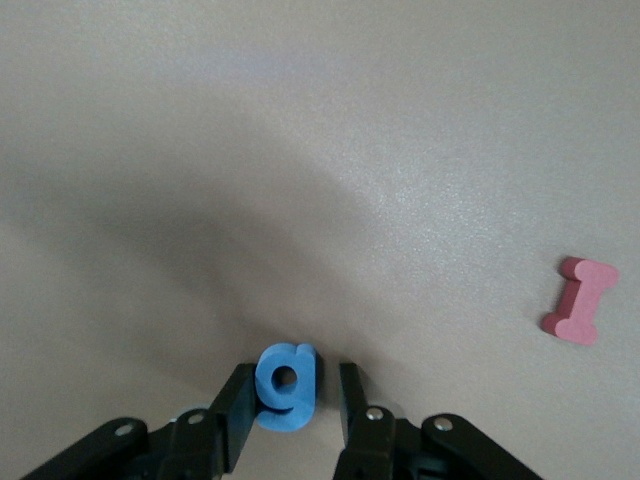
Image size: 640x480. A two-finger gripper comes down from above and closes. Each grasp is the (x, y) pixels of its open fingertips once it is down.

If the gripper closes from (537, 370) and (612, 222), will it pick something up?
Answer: Yes

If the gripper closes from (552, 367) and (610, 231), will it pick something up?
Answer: Yes

